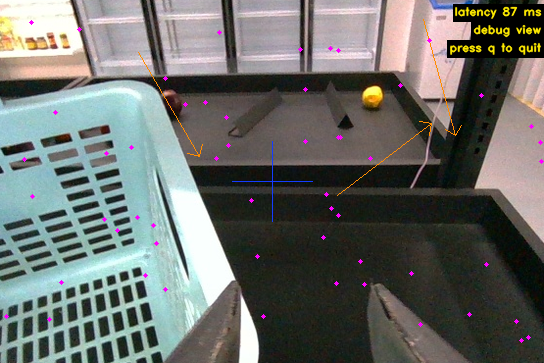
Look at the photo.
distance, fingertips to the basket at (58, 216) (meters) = 0.335
